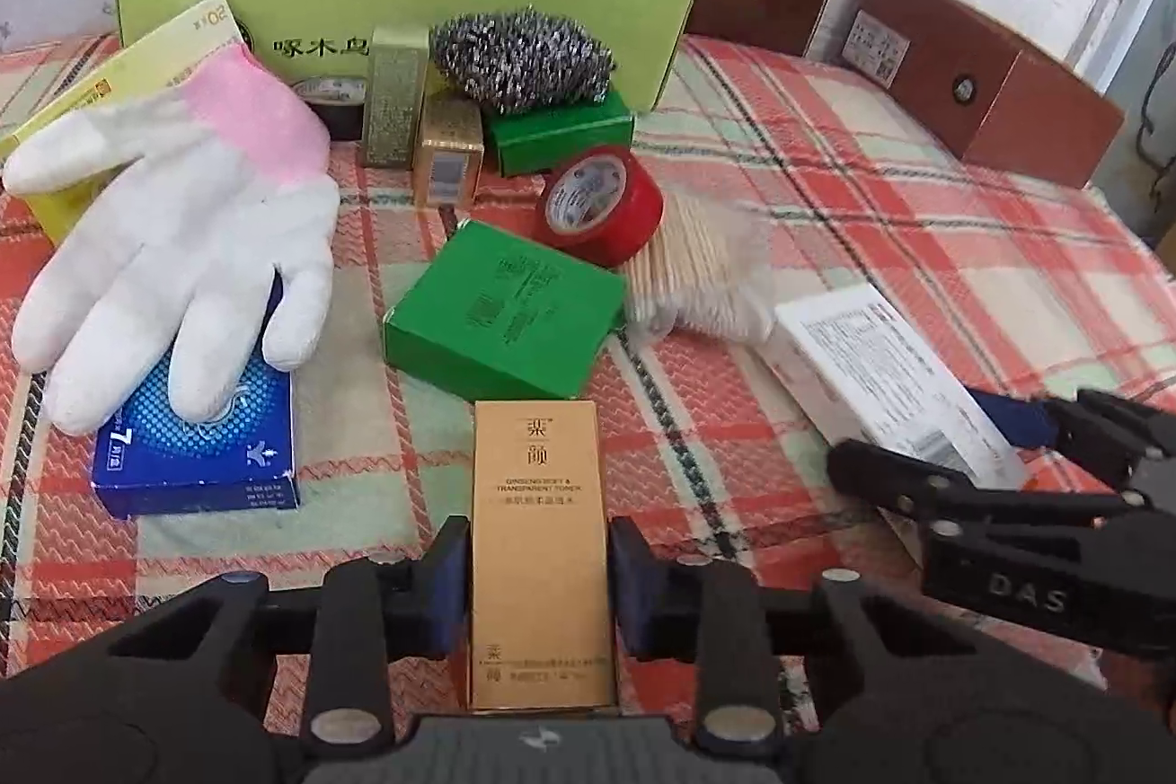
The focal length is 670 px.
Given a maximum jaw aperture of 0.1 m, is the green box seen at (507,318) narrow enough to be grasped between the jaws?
yep
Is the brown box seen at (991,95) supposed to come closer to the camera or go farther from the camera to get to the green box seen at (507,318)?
closer
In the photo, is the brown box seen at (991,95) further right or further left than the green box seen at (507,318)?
right
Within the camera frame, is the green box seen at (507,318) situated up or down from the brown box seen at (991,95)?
down
